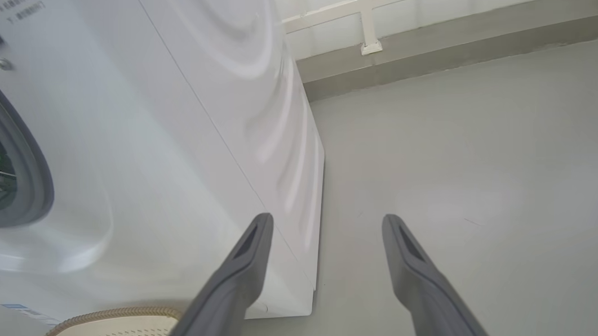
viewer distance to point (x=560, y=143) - 529 millimeters
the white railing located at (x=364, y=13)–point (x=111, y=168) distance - 983 millimeters
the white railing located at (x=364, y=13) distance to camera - 977 millimeters
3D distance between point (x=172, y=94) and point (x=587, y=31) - 1161 millimeters
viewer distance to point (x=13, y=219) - 336 millimeters
